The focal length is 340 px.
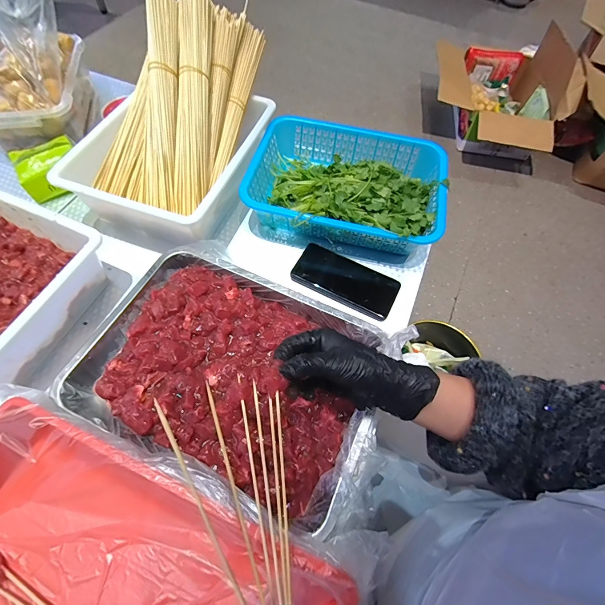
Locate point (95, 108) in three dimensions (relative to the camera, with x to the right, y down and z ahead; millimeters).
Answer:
(-443, -415, 718)

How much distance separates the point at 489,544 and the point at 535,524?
0.125 ft

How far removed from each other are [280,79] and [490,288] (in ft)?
4.987

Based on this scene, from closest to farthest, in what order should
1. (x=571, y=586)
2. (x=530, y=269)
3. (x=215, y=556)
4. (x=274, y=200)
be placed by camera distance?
(x=571, y=586) → (x=215, y=556) → (x=274, y=200) → (x=530, y=269)

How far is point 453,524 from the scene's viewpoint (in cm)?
33.1

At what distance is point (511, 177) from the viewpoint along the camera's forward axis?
1575 mm

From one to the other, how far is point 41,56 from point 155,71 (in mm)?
229

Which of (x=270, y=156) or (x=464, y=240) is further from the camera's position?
(x=464, y=240)

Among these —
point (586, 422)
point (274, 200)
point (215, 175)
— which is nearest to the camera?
point (586, 422)

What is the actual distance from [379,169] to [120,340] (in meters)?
0.478

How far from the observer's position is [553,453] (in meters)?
0.288

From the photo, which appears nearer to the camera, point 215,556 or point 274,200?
point 215,556

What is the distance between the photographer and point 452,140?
65.79 inches

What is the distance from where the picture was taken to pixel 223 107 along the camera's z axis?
545 millimetres

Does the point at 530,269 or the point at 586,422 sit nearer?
the point at 586,422

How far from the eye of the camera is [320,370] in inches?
12.04

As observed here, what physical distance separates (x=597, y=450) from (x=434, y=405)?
0.120m

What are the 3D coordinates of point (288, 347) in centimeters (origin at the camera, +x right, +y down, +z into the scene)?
(-1.4, 4.5, 33.4)

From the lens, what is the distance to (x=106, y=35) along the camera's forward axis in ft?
6.116

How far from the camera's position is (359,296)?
508 mm

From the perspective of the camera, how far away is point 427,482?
452 mm

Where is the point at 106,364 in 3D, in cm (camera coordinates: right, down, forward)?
(-24.3, 7.6, 41.6)

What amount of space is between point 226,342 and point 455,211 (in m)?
1.301
